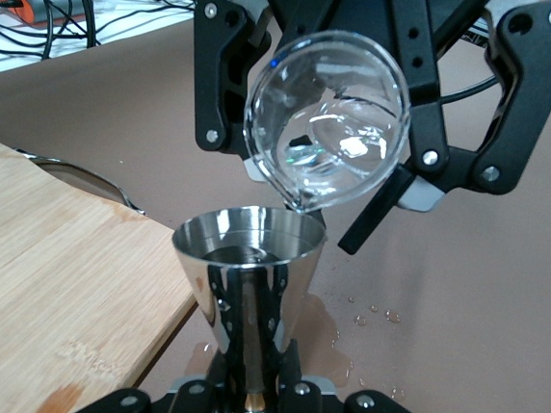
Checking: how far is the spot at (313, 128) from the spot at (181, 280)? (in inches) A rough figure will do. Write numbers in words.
five inches
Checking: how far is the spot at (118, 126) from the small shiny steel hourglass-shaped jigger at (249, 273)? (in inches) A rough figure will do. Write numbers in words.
twelve inches
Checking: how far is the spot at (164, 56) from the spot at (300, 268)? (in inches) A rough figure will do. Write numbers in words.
eighteen inches
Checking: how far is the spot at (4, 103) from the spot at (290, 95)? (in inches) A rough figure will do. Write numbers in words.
twelve inches
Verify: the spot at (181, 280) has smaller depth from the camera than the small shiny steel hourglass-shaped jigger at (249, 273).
no
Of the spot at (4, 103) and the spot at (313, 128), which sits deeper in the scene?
the spot at (4, 103)
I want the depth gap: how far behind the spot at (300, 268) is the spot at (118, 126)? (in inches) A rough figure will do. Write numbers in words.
ten inches
